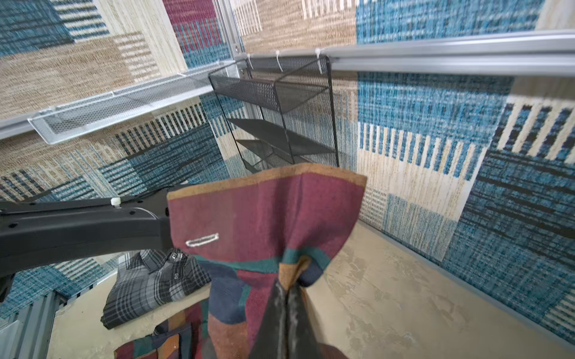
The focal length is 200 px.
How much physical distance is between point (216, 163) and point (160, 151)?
7.24 inches

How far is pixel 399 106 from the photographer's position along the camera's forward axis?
35.7 cm

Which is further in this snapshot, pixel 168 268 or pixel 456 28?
pixel 168 268

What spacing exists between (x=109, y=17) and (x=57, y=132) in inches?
10.59

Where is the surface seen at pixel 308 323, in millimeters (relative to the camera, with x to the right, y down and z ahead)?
(8, 46, 67)

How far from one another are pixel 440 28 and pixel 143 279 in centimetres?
70.5

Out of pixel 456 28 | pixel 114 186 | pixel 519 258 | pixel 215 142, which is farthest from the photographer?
pixel 215 142

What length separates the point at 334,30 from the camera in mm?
374

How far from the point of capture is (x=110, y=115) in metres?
0.465

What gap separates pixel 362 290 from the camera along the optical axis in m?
0.406

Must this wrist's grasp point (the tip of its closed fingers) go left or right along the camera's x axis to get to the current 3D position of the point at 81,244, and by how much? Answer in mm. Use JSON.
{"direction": "left", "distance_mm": 205}

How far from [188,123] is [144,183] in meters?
0.218

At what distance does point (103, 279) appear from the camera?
0.605 meters

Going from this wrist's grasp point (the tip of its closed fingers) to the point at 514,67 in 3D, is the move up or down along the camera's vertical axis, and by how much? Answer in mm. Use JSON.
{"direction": "up", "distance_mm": 147}

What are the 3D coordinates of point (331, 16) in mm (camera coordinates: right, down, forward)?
(87, -273, 366)

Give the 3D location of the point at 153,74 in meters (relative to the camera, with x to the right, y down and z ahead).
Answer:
(-0.353, -0.259, 0.546)

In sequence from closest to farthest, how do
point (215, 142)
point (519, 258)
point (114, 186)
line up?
point (519, 258) → point (114, 186) → point (215, 142)

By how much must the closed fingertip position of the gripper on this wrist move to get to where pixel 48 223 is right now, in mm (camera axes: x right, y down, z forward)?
(-222, -10, 96)

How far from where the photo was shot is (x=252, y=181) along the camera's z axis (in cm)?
9.6

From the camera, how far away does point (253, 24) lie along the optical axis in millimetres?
537

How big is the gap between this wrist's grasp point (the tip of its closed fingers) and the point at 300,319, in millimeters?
28

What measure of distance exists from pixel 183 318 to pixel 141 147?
1.451 feet

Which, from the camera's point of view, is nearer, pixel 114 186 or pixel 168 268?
pixel 168 268

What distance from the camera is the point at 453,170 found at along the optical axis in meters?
0.338

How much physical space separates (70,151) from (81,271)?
0.341m

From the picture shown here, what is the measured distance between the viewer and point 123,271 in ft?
1.711

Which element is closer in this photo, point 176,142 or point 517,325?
point 517,325
